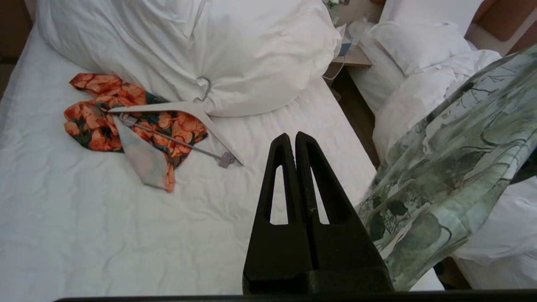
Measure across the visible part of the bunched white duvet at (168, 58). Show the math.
True size ≈ 97.9 cm
Opposite edges: (66, 58), (332, 58)
Size in pixels = 332 − 66 = 266 px
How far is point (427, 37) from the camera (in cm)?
153.3
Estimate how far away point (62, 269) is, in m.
0.581
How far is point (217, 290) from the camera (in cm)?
62.9
